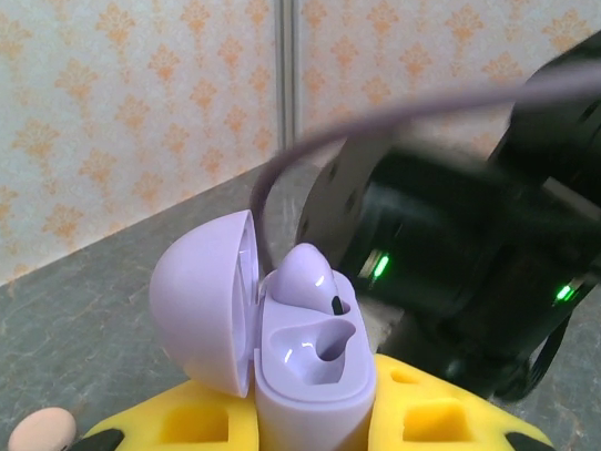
The range from the camera to the lilac earbud near <308, 276> is 9 cm.
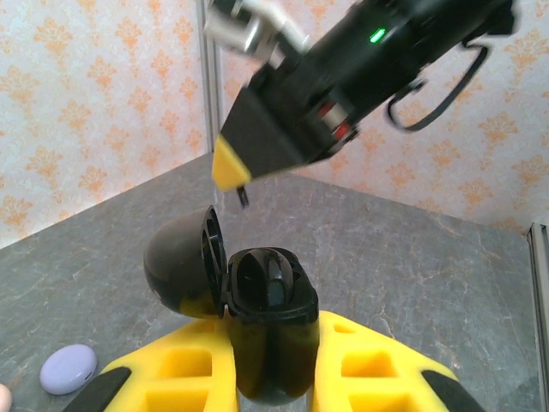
The range from the camera to the surface at <263, 169> is 21 cm.
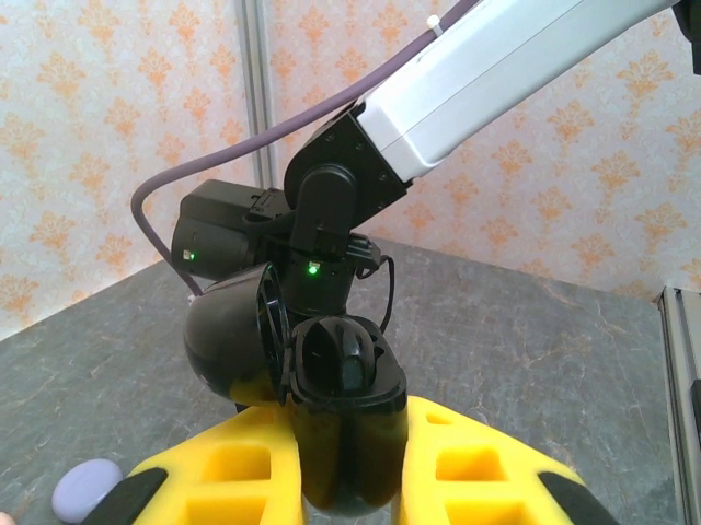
The range from the camera to the black charging case near <342, 410> is 7 cm.
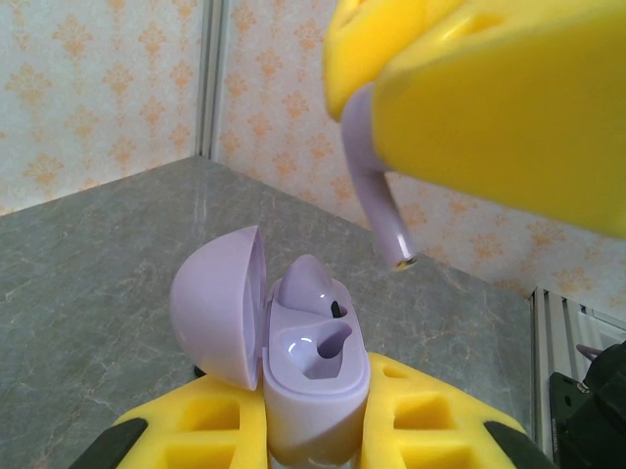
The range from the camera to the open lilac charging case near <313, 391> is 6 cm.
